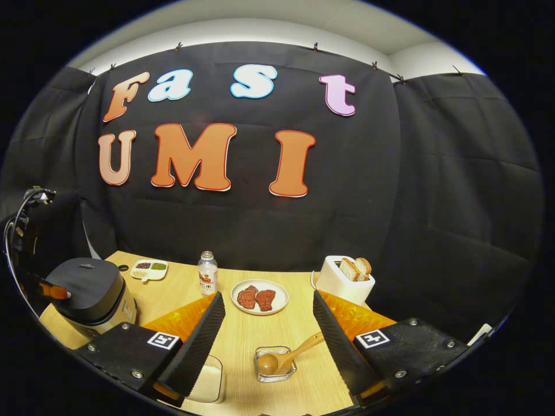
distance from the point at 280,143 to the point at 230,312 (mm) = 682
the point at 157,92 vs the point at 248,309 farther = point at 157,92
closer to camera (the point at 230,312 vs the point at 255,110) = point at 230,312
